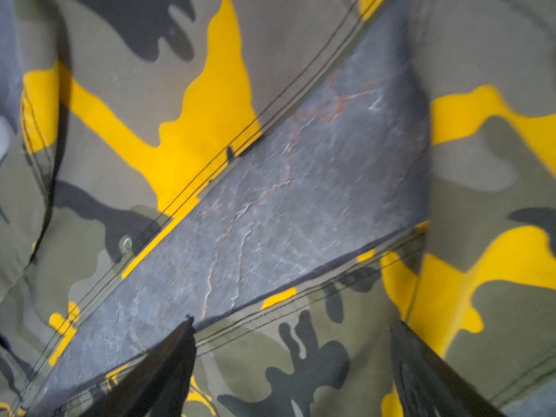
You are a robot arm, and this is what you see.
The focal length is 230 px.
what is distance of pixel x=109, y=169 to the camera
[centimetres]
Approx. 18.5 cm
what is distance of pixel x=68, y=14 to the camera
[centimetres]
Approx. 16.6 cm
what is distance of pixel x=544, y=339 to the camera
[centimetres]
Approx. 12.0 cm
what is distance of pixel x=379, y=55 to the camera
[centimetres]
Approx. 11.5 cm
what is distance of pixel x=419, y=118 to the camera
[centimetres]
Approx. 11.6 cm
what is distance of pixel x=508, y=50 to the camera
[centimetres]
Approx. 9.7 cm
